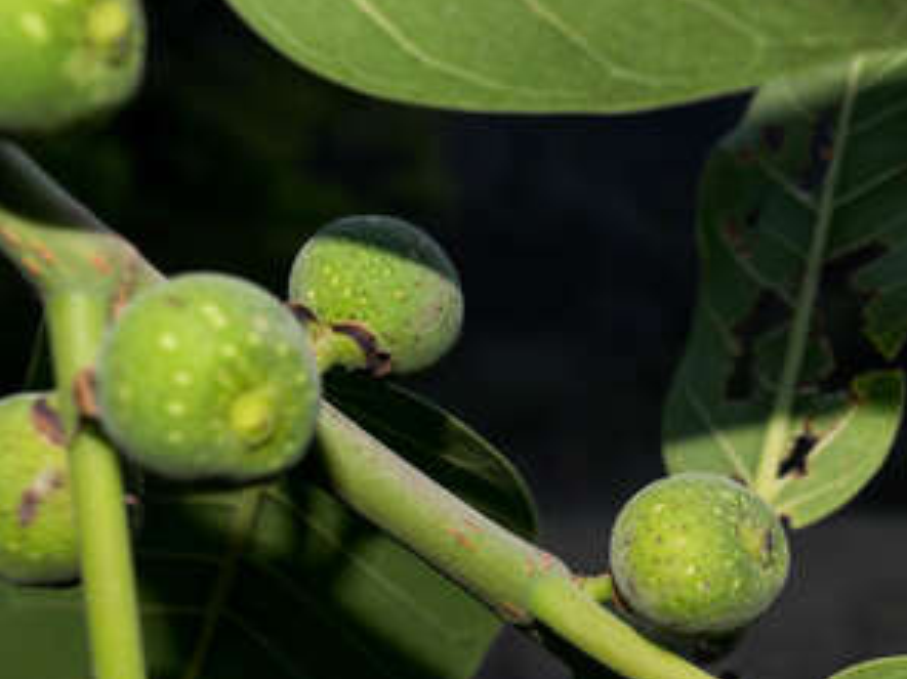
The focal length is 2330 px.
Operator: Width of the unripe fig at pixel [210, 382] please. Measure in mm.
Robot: 13 millimeters
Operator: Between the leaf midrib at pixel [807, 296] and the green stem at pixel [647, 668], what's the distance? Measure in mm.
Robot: 70 millimeters
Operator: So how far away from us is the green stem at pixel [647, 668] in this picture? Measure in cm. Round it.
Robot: 15 centimeters
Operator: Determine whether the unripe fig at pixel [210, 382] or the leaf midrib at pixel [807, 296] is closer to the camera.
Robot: the unripe fig
